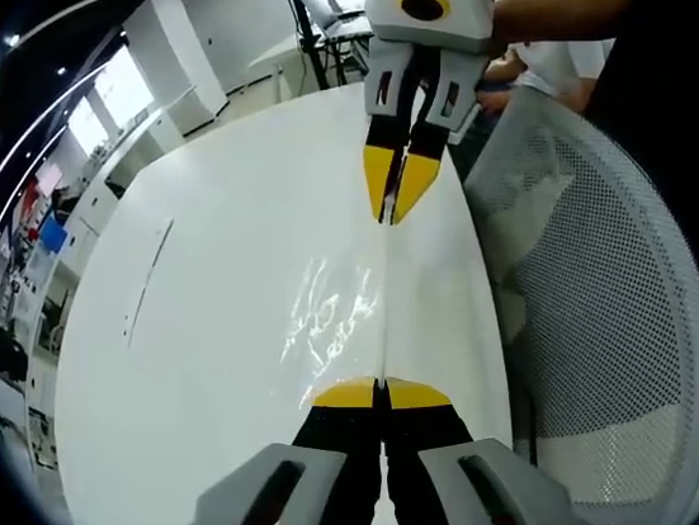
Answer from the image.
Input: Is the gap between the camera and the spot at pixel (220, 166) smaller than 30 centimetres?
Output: no
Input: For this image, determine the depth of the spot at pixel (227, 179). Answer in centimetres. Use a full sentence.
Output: From where the picture was taken, the spot at pixel (227, 179) is about 52.6 centimetres away.
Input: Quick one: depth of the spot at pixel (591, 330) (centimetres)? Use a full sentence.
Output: Looking through the camera, the spot at pixel (591, 330) is about 15.7 centimetres away.
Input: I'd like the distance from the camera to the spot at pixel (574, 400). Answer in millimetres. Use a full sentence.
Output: The camera sees the spot at pixel (574, 400) at a depth of 158 millimetres.
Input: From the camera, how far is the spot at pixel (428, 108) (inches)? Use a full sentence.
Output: The estimated depth of the spot at pixel (428, 108) from the camera is 6.0 inches.
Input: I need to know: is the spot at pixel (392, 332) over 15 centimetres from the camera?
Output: yes
